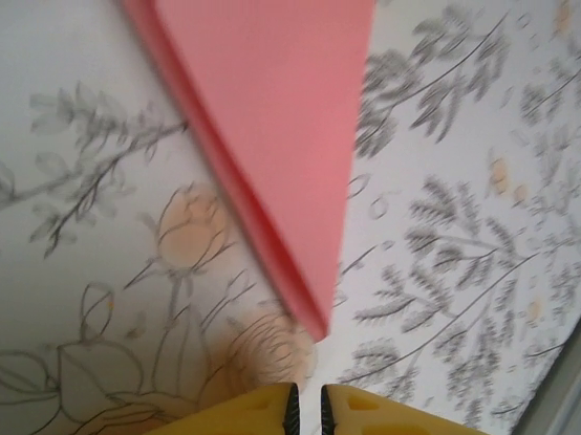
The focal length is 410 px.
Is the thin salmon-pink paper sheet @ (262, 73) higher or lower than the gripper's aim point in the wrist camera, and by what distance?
68 millimetres up
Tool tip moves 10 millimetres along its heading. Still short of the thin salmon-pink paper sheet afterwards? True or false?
True
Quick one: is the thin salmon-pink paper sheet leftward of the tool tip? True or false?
True
